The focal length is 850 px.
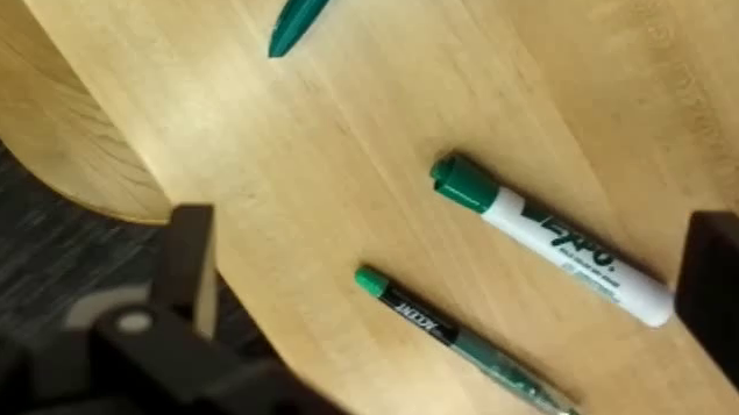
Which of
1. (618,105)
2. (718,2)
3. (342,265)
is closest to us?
(718,2)

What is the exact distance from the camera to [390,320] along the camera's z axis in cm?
43.2

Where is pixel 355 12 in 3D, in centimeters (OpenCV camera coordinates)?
(-0.6, -8.2, 35.3)

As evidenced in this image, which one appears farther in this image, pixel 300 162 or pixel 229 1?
pixel 300 162

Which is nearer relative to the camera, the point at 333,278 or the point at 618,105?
the point at 618,105

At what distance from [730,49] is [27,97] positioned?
630mm

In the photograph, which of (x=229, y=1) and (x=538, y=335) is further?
(x=538, y=335)

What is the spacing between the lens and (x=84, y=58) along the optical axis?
0.380 m

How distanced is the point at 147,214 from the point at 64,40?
0.464 metres

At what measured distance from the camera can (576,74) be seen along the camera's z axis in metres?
0.355

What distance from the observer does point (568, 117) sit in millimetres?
366

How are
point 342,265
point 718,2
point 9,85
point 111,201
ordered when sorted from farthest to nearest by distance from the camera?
point 111,201 > point 9,85 > point 342,265 > point 718,2

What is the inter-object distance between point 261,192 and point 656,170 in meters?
0.176

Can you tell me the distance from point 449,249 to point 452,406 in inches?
3.81

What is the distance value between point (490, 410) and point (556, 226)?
0.403 feet

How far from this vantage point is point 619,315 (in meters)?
0.415

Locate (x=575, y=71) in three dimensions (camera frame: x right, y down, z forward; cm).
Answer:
(8.4, -5.6, 35.5)

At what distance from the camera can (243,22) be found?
0.361m

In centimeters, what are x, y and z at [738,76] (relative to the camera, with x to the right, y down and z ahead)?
(14.5, -5.3, 34.9)

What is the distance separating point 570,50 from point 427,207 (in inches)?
3.77

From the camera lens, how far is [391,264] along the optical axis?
0.415 metres

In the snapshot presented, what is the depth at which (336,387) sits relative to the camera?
0.461 metres

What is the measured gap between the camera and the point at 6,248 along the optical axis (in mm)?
1736
